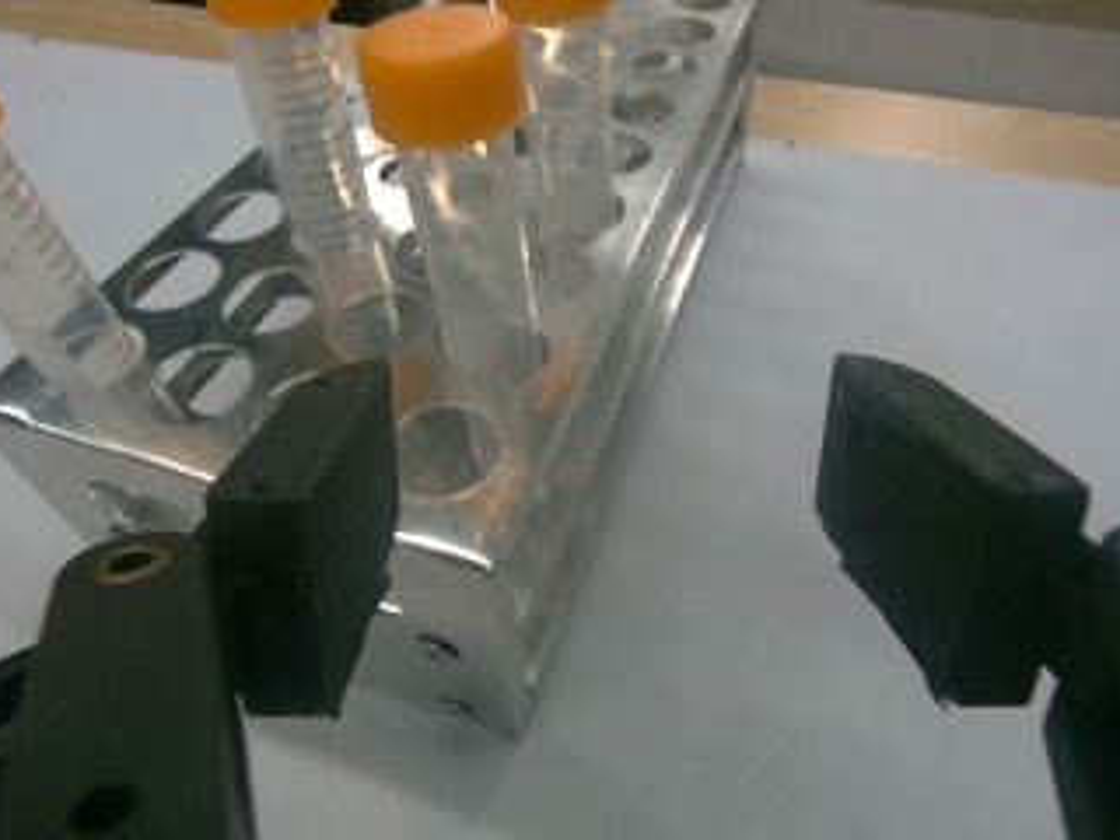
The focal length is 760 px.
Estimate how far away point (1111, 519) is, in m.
0.197
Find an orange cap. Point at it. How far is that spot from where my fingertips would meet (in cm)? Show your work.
Where the fingertips would meet: pixel (615, 464), depth: about 11.2 cm
Orange cap: pixel (439, 50), depth: about 9.3 cm
Ahead = object depth - fingertip depth = 9.3 - 11.2 = -1.9 cm
Right of the fingertips: about -2.3 cm
Down from the fingertips: about -5.2 cm
Straight-line distance = sqrt(ahead^2 + right^2 + down^2) = sqrt((-1.9)^2 + (-2.3)^2 + (-5.2)^2) = 6.0 cm
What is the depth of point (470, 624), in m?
0.126
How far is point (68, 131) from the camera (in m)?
0.342
